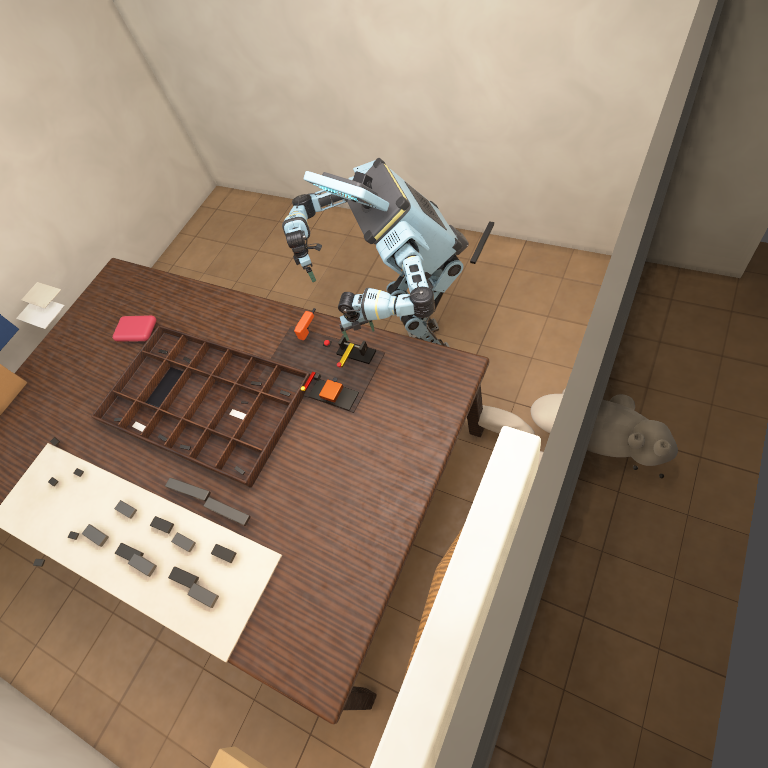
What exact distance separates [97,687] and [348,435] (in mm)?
1891

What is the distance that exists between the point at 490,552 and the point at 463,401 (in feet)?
3.884

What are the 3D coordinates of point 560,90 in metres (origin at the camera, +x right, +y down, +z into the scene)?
(0.891, -1.482, 2.723)

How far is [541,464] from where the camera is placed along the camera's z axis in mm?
412

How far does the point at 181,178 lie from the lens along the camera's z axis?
4.343 meters

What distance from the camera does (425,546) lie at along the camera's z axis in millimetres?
2778

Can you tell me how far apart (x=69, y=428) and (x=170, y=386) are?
21.88 inches

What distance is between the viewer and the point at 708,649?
2.319 meters

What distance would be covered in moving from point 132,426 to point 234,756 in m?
1.518

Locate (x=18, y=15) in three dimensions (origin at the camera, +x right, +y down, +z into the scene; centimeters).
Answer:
(-205.2, -206.9, 302.8)

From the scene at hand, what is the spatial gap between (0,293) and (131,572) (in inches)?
86.57

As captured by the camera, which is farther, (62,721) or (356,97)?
(356,97)

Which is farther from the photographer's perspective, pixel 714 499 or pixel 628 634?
pixel 714 499

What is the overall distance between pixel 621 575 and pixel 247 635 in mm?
1704

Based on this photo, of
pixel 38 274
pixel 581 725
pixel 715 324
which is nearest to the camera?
pixel 581 725

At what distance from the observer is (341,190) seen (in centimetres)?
213.1

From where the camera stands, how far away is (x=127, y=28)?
3.607 m

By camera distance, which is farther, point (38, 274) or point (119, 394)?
point (38, 274)

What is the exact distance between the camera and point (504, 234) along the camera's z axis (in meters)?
3.726

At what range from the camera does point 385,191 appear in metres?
2.353

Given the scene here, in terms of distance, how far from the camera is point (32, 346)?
3.625 m

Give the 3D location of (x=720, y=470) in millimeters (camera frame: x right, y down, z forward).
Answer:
(1672, 430, 2679)

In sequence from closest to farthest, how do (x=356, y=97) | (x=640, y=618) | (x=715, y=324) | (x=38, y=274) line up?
(x=640, y=618)
(x=715, y=324)
(x=356, y=97)
(x=38, y=274)
